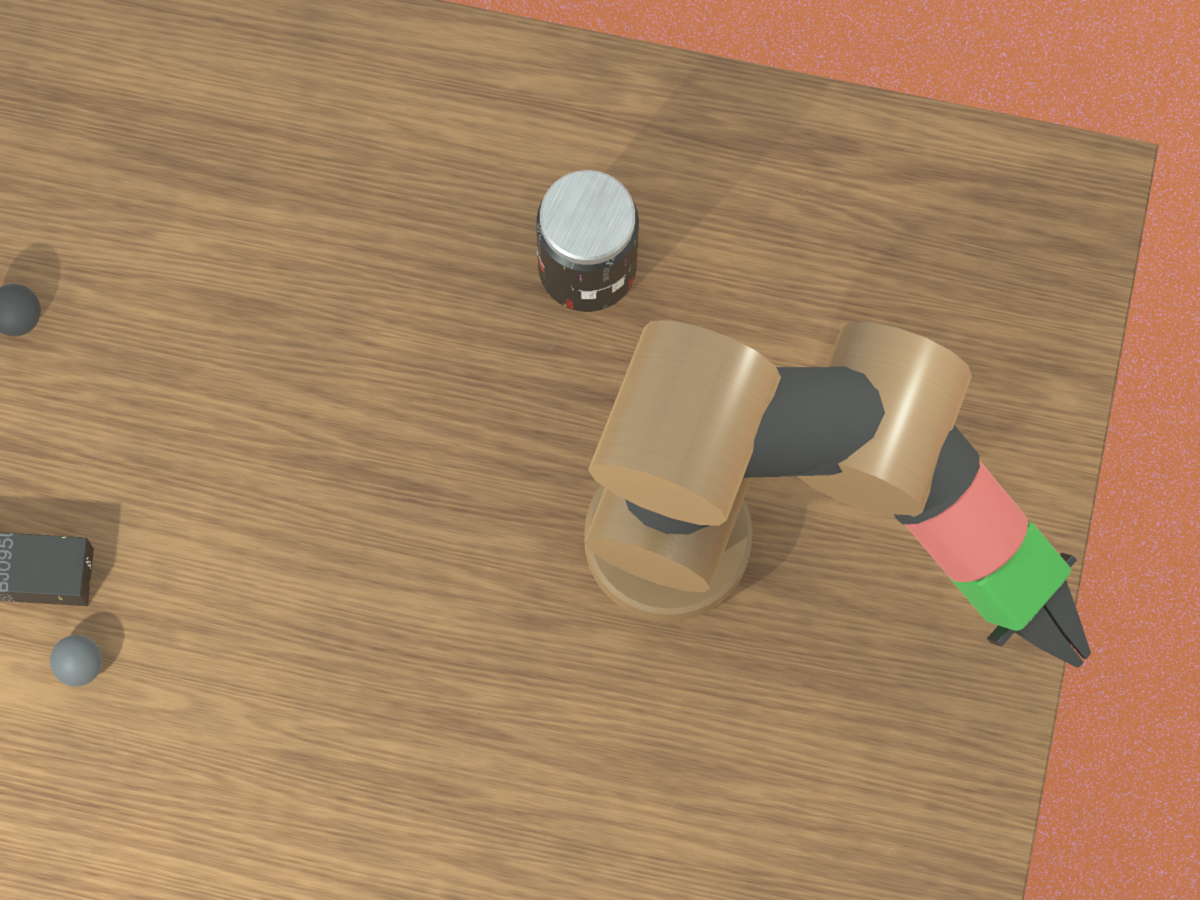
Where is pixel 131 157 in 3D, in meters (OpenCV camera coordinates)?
(-0.386, -0.241, 2.652)

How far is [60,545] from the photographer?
8.291 feet

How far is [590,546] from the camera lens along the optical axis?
95.88 inches

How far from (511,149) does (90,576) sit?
0.49m

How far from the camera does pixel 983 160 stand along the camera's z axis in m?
2.66

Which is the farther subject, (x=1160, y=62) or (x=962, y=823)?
(x=1160, y=62)

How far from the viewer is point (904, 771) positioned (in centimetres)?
252.5

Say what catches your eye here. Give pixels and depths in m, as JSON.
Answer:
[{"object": "ball", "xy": [18, 310], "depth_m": 2.576}]

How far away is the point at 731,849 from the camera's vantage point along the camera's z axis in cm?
250.8

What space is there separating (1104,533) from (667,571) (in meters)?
1.20

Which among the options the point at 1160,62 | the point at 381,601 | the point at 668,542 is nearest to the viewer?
the point at 668,542

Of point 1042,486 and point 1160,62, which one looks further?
point 1160,62

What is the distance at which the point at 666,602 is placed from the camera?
252.3cm

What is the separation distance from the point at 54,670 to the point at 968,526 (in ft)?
2.37

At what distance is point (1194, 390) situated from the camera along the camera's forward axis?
3.56 meters

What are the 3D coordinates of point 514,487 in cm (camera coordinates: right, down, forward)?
(-6.9, 3.0, 258.2)

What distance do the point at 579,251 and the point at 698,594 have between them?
28.4cm

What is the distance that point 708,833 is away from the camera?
2512 millimetres
